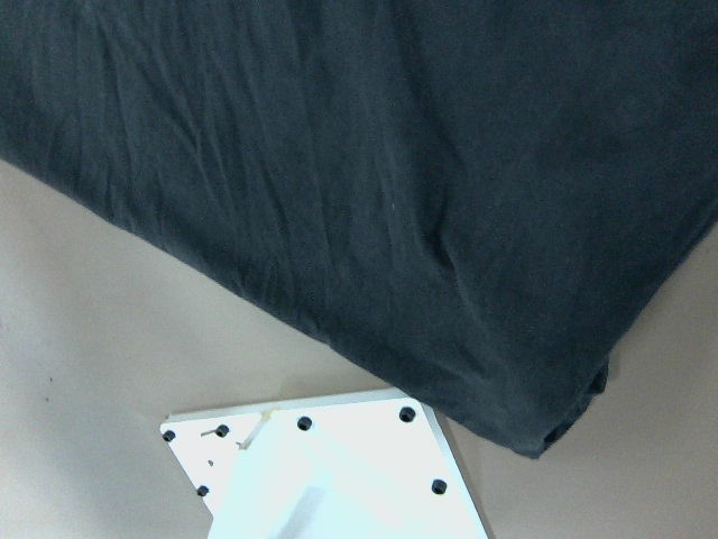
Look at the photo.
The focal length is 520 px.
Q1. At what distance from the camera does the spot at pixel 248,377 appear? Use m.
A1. 0.379

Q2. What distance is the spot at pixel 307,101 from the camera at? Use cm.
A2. 27.8

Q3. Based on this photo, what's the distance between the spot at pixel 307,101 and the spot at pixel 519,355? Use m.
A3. 0.179

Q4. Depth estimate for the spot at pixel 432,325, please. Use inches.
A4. 12.0

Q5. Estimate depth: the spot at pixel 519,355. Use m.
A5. 0.283

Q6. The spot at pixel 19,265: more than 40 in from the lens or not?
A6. No

